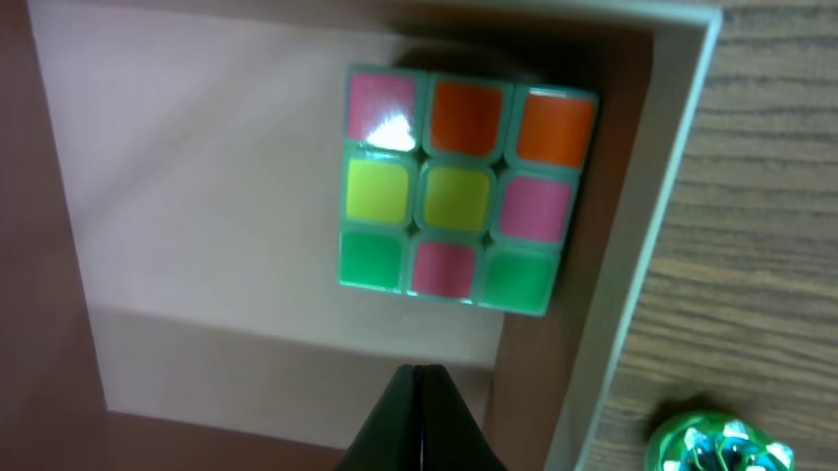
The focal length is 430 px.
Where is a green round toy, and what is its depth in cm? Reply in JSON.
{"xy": [705, 440], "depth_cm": 16.5}
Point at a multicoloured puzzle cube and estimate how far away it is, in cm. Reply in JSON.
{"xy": [466, 144], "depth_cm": 9.8}
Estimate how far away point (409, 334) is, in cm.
18.2
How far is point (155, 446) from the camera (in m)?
0.203
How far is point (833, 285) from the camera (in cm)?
15.8
